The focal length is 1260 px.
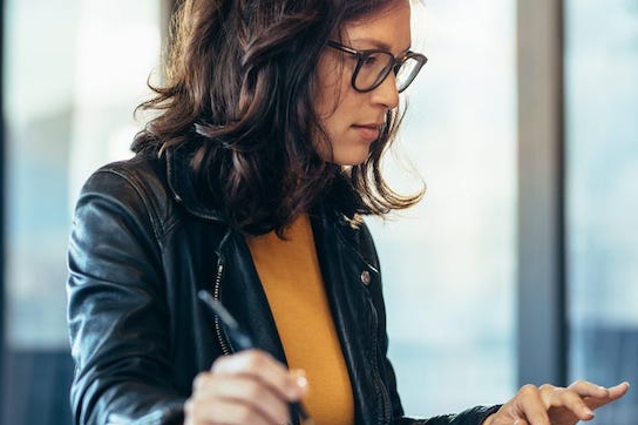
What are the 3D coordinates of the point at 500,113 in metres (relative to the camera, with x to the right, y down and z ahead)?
(0.47, -0.26, 3.31)

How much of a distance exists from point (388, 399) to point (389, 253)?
1866 mm

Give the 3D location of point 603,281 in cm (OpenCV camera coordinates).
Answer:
(72, 17, 319)

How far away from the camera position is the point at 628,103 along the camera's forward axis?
10.4 feet

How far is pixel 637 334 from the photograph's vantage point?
3167mm

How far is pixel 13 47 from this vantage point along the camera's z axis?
4.15 meters

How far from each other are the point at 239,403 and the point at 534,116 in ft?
8.02

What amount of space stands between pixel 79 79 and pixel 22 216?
500 millimetres

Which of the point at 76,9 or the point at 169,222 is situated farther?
the point at 76,9

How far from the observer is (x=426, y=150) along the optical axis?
3.40 metres

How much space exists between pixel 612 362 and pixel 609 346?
0.13 feet

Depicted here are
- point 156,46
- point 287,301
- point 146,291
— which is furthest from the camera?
point 156,46

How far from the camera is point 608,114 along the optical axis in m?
3.18

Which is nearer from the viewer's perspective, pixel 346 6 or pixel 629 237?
pixel 346 6

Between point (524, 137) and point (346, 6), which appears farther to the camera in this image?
point (524, 137)

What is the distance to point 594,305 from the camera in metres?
3.21

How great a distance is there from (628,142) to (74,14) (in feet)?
5.98

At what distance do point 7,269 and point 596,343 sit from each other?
1.98 meters

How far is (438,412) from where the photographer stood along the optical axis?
3417mm

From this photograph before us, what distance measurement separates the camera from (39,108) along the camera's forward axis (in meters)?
4.09

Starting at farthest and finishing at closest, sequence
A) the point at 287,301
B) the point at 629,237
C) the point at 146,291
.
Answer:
1. the point at 629,237
2. the point at 287,301
3. the point at 146,291

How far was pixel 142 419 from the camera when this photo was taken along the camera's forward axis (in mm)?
1052

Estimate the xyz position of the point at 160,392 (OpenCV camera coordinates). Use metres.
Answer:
(-0.14, 0.16, 1.13)
